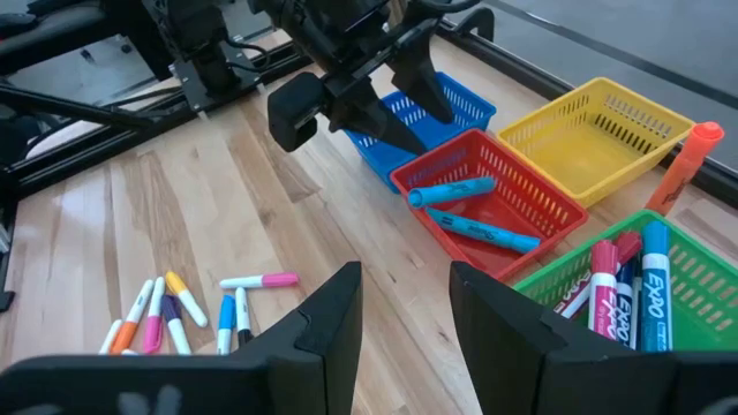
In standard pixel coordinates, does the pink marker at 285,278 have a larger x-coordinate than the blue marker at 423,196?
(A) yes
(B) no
(B) no
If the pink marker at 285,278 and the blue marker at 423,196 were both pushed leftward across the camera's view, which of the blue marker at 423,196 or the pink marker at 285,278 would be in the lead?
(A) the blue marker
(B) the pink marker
(B) the pink marker
